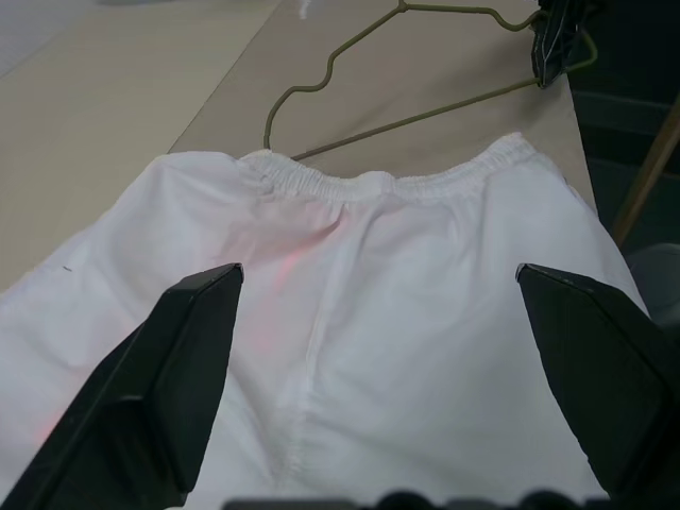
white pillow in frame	N.
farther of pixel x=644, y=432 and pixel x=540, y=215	Pixel x=540, y=215.
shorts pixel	x=404, y=286
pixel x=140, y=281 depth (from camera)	11 inches.
